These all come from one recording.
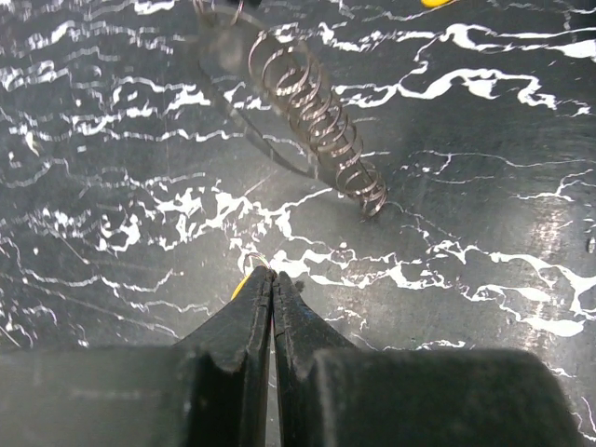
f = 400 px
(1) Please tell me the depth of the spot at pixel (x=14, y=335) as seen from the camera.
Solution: The spot at pixel (x=14, y=335) sits about 0.318 meters away.
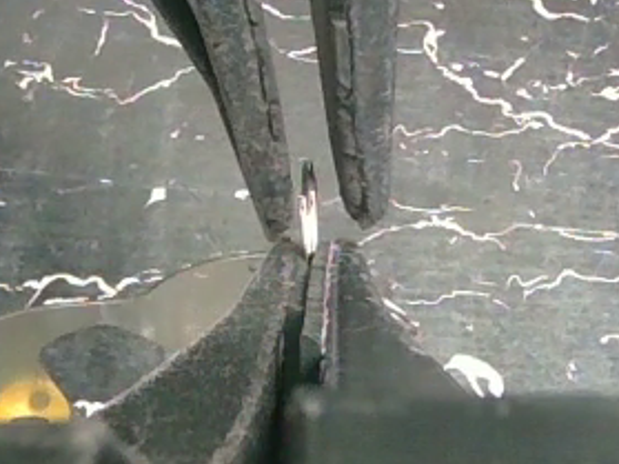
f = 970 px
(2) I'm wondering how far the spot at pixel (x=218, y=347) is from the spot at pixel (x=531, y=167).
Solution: Just about 0.290 meters.
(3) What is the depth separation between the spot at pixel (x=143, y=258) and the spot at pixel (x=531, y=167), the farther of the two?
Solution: My estimate is 0.053 meters.
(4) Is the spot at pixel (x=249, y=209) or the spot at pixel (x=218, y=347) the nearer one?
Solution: Looks like the spot at pixel (x=218, y=347).
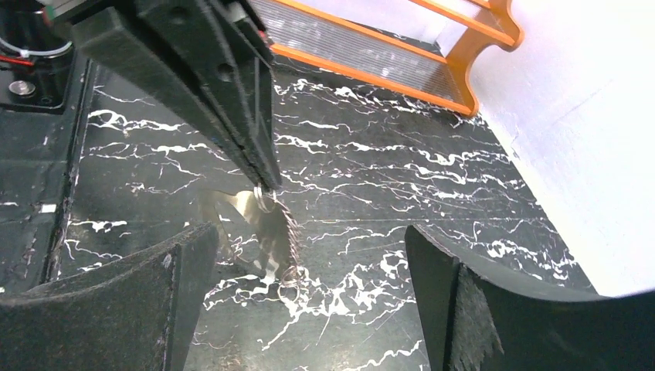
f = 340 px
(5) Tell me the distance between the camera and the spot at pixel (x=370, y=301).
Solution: Somewhere near 0.362 meters.
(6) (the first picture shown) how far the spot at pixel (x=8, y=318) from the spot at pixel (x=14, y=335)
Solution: I get 0.018 meters.
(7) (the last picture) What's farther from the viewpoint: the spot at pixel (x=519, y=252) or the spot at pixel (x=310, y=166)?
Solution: Probably the spot at pixel (x=519, y=252).
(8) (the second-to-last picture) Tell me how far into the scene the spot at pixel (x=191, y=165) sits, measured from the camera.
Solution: 0.338 meters.
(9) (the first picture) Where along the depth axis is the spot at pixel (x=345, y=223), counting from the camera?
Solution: I'd estimate 0.271 meters.
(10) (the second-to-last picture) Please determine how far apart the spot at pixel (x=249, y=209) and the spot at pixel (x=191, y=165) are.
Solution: Estimated: 0.026 meters.
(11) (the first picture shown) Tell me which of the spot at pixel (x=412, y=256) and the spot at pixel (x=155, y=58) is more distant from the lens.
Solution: The spot at pixel (x=155, y=58) is the more distant one.
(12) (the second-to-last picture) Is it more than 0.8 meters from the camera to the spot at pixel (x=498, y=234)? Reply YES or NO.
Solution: NO
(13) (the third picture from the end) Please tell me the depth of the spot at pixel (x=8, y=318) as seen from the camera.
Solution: The camera is 0.326 meters from the spot at pixel (x=8, y=318).
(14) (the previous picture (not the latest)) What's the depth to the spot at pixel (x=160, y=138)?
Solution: Roughly 0.339 meters from the viewpoint.
